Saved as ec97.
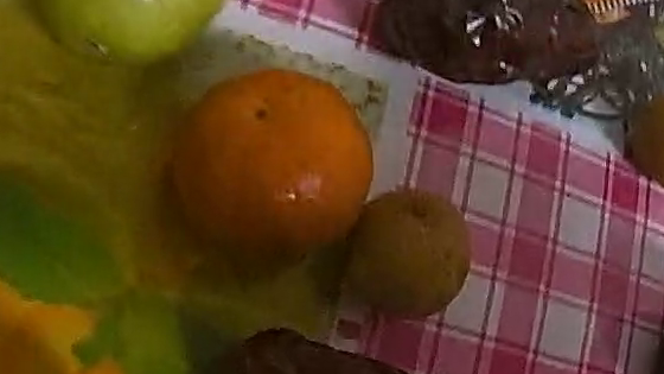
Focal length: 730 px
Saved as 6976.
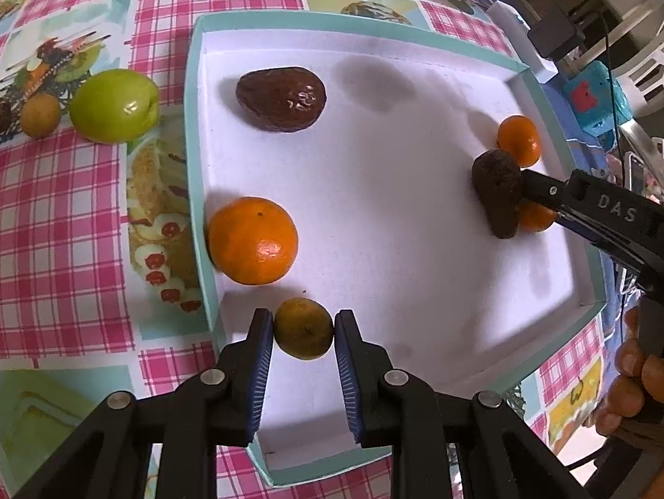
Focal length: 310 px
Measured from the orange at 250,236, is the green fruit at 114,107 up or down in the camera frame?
Up.
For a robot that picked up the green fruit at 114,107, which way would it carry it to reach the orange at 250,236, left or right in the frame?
Right.
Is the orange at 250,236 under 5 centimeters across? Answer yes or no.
Yes.
